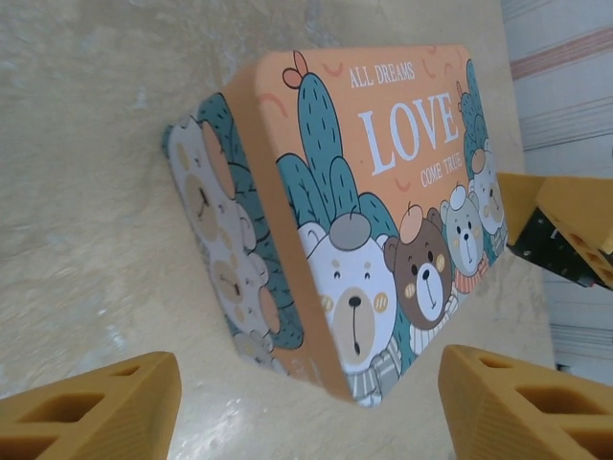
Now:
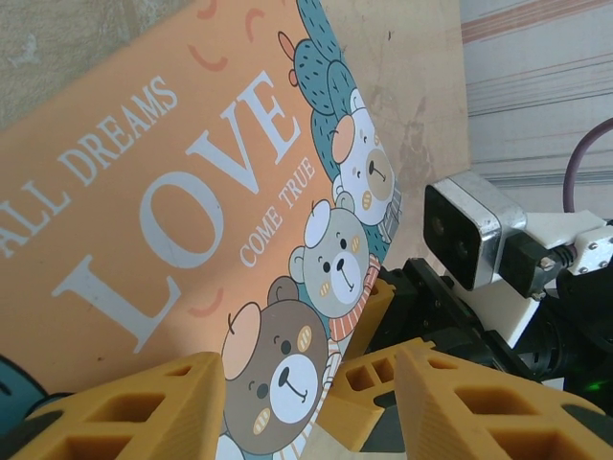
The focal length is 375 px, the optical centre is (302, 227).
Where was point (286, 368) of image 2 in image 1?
moved
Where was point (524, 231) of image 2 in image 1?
moved
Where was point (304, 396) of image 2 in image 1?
moved
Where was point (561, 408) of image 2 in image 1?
on the gripper
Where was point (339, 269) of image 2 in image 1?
moved
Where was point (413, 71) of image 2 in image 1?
hidden
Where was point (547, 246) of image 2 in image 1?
moved
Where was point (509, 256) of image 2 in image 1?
moved
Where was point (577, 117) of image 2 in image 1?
out of view
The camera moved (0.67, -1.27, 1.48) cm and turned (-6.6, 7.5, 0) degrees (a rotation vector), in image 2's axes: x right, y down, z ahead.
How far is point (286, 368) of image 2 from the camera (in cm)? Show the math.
Same point in image 1: it moved, so can't triangulate
Depth ≈ 12.4 cm
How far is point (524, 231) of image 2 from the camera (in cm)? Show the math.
Same point in image 1: it moved, so can't triangulate
Depth ≈ 15.0 cm
